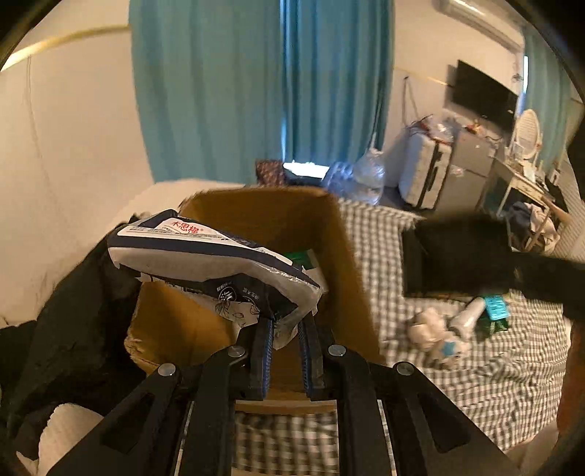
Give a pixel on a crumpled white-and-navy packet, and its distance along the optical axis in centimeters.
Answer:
(205, 256), 9.3 centimeters

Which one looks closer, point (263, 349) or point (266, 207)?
point (263, 349)

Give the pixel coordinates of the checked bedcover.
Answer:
[457,385]

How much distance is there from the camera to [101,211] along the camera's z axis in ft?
1.462

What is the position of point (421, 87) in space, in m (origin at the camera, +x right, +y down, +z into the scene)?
(1.154, -1.362, 1.246)

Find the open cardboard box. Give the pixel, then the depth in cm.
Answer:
(340, 234), 27.5 cm

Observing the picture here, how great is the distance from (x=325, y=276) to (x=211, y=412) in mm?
287

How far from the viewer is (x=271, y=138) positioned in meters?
1.746

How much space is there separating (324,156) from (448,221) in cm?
217.0

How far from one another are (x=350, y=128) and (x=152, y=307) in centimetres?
207.6

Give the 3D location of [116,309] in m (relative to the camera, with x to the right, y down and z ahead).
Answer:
(-0.276, 0.097, 0.287)

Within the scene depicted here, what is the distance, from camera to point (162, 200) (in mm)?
557

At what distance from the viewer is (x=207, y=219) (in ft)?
1.172

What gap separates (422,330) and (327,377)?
0.286 meters

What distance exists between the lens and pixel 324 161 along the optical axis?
2069 mm

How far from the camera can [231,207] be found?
0.346m

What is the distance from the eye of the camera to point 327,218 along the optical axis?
33.0 centimetres

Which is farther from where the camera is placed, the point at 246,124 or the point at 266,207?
the point at 246,124

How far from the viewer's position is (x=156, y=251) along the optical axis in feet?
0.290

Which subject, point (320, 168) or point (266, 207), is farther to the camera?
point (320, 168)
